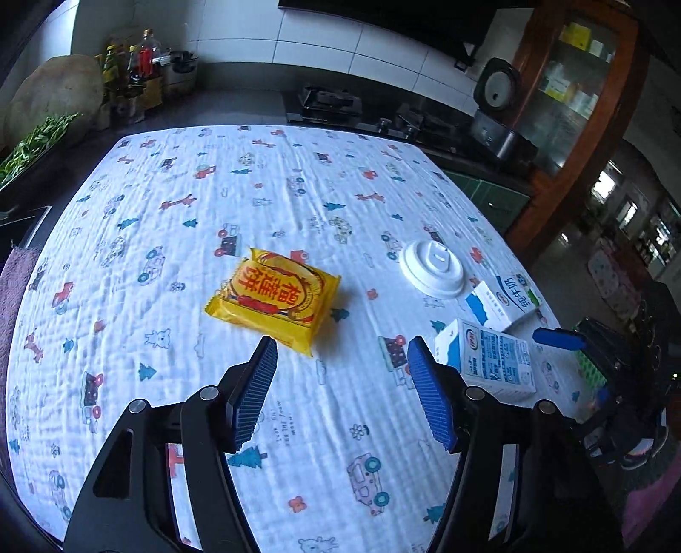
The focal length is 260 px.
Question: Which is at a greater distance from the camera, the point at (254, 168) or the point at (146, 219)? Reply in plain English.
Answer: The point at (254, 168).

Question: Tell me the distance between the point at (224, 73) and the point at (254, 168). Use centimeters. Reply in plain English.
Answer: I get 79.1 cm.

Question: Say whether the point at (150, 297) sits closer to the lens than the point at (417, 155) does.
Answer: Yep

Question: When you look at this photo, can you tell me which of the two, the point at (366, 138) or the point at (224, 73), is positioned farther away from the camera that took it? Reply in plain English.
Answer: The point at (224, 73), I'd say.

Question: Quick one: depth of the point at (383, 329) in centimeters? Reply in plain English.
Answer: Roughly 24.9 cm.

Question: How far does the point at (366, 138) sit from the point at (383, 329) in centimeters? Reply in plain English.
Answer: They're about 52.5 cm apart.

